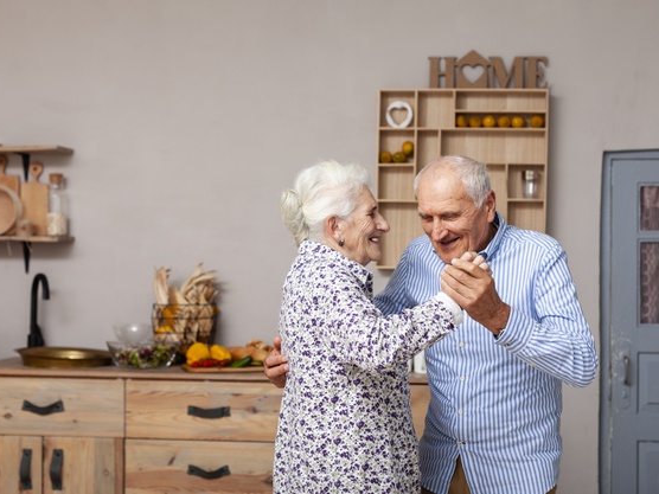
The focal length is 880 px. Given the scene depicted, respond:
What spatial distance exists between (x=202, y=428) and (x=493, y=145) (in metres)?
1.88

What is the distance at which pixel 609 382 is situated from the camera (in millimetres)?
4220

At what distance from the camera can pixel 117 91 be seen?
14.5 feet

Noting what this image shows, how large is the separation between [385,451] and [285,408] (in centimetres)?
31

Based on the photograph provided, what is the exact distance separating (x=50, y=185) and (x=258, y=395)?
1.56 metres

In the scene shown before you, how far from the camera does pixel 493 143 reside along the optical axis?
165 inches

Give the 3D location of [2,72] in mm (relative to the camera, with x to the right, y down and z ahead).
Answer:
(-1658, -885, 4461)

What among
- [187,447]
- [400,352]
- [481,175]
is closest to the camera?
[400,352]

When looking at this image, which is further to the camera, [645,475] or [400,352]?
[645,475]

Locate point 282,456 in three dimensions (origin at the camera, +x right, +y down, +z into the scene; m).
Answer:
(-0.12, 0.53, 2.22)

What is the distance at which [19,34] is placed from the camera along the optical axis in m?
4.47

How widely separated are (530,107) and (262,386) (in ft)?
5.91

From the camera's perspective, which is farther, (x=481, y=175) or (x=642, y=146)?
(x=642, y=146)

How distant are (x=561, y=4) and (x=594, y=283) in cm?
134

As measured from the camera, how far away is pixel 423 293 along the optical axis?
8.12 ft

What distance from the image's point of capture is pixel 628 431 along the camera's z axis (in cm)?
420

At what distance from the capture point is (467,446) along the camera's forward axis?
2278mm

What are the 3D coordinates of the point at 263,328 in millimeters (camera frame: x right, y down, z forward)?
(-324, 403, 4348)

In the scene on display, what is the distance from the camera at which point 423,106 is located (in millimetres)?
4236

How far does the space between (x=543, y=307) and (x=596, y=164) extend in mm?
2204

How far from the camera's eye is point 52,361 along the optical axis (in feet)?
12.8

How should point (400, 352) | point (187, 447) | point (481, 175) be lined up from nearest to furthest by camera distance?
point (400, 352) → point (481, 175) → point (187, 447)

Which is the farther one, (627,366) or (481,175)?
(627,366)
